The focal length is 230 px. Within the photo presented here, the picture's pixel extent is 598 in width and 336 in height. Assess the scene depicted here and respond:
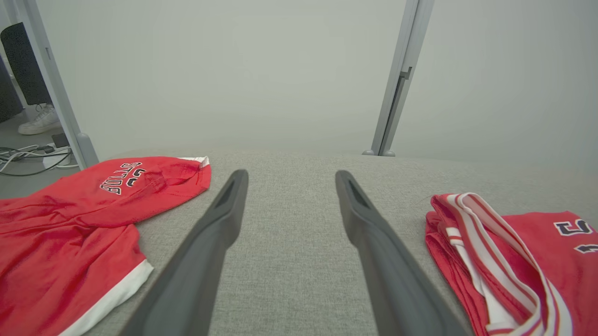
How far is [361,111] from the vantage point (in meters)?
0.688

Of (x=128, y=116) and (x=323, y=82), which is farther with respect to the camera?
(x=128, y=116)

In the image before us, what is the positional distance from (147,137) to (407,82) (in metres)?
0.840

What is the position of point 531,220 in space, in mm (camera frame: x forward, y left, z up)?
(243, -262, -67)

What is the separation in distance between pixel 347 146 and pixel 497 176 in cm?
40.6

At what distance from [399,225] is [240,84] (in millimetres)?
568

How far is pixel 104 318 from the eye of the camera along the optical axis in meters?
0.172

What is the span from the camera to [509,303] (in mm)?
177

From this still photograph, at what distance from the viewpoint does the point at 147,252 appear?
0.224 m

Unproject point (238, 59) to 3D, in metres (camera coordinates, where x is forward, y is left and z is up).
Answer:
(0.625, 0.163, 0.281)

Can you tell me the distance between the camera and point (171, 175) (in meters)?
0.330

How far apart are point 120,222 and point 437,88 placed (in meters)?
0.772

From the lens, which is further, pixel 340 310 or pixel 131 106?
pixel 131 106

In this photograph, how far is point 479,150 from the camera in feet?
2.423

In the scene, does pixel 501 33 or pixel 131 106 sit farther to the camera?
pixel 131 106

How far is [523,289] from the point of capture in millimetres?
174

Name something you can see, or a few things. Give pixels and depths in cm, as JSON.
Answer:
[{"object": "crumpled shorts", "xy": [70, 224], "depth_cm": 21.3}, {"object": "jersey", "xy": [514, 261], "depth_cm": 19.9}]

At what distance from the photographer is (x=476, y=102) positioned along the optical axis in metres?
0.662
